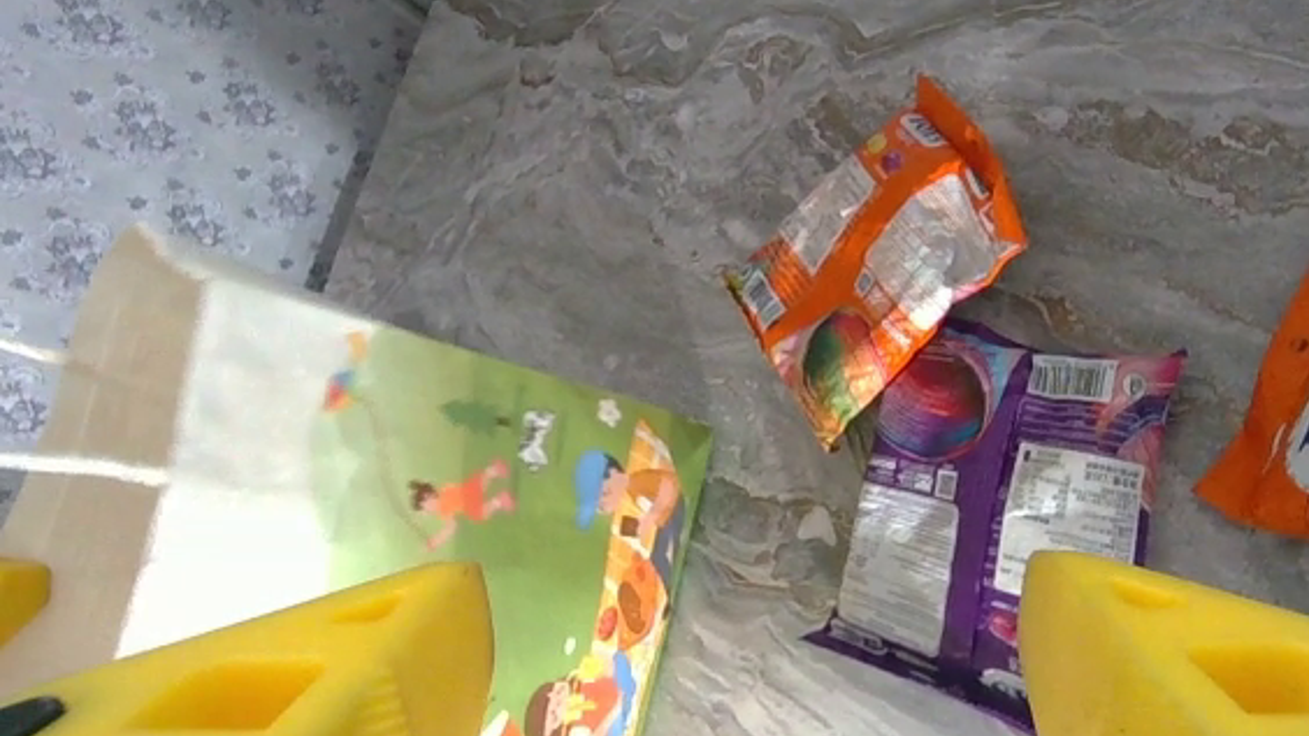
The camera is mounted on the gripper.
- Suppose you trimmed away the left half of the picture. Would most of the purple foil packet at (1013, 451) remain?
- Yes
- Would the purple foil packet at (1013, 451) have a bigger row number than the orange packet at (910, 226) in an image array where row 0 is the top?
- Yes
